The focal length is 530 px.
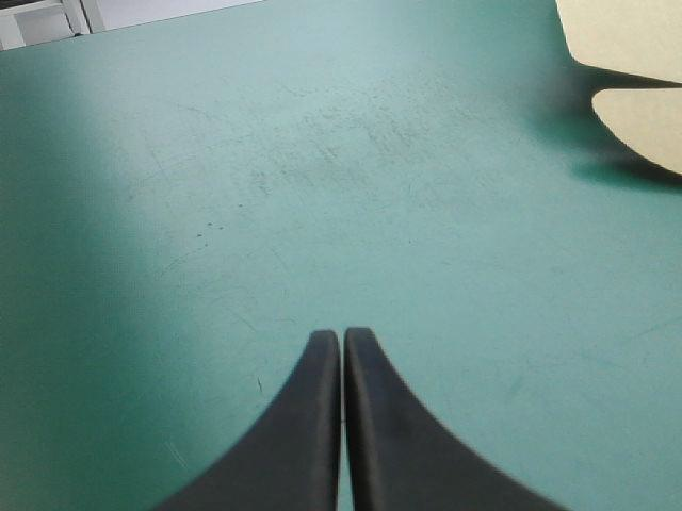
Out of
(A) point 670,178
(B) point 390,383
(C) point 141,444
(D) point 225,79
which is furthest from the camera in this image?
(D) point 225,79

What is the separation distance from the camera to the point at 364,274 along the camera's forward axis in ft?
1.202

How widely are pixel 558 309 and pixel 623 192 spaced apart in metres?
0.144

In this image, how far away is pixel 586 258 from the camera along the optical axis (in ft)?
1.215

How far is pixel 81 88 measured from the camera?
575mm

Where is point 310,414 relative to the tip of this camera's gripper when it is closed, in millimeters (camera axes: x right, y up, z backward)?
(-6, 3, 39)

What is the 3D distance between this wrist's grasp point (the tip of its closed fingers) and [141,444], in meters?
0.212

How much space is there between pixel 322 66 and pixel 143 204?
277 mm

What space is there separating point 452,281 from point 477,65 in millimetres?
330

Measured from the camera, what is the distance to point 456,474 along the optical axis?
0.065 meters

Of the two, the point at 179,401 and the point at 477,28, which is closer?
the point at 179,401

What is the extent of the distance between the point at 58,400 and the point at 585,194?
15.57 inches

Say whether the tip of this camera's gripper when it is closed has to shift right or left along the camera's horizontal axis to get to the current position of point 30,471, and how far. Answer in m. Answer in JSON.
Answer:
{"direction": "left", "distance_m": 0.160}

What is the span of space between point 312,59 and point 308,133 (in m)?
0.157

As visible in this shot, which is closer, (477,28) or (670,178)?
(670,178)

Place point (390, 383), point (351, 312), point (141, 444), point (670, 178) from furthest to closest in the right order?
point (670, 178)
point (351, 312)
point (141, 444)
point (390, 383)

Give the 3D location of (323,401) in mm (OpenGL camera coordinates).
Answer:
(-2, -28, -86)

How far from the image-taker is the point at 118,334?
1.101 feet

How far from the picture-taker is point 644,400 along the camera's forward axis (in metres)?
0.292

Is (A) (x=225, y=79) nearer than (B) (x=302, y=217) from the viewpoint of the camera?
No

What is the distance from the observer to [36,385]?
0.311m

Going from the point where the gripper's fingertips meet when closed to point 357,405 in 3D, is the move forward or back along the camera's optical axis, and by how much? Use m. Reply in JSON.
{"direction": "back", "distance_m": 0.033}

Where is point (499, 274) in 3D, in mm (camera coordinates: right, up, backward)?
(111, -31, -362)

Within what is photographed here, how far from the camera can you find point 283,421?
0.261 ft

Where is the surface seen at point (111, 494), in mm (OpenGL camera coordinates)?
(-112, -132, -265)

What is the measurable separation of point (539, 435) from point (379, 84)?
15.55 inches

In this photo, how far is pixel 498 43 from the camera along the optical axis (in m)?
0.632
